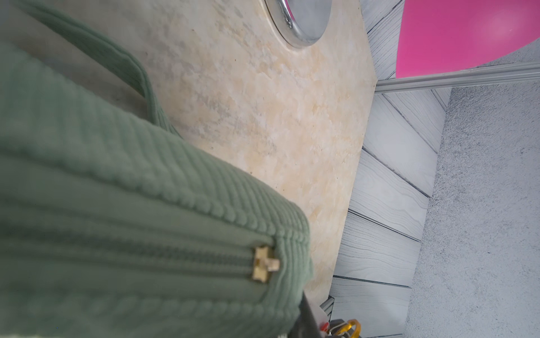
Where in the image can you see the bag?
(117, 219)

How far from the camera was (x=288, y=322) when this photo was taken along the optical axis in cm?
6.3

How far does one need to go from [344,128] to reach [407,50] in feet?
1.095

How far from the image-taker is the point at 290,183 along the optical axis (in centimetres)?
32.9

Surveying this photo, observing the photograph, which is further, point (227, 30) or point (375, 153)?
point (375, 153)

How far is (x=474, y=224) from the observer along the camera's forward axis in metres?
0.503

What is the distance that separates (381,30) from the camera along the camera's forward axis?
19.68 inches

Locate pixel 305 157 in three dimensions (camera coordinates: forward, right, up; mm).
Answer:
(354, 57, 36)

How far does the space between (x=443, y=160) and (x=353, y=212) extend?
0.296 metres

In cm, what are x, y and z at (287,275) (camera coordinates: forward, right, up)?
(7.2, 0.4, -3.5)

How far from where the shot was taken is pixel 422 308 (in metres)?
0.534

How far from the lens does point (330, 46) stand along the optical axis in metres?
0.359

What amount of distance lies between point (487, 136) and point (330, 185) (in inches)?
18.34

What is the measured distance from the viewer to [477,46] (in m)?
0.145

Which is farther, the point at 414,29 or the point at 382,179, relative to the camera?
the point at 382,179

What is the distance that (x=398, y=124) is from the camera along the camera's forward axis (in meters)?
0.604

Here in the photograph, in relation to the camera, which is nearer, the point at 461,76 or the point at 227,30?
the point at 227,30

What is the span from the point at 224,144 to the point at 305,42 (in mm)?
186
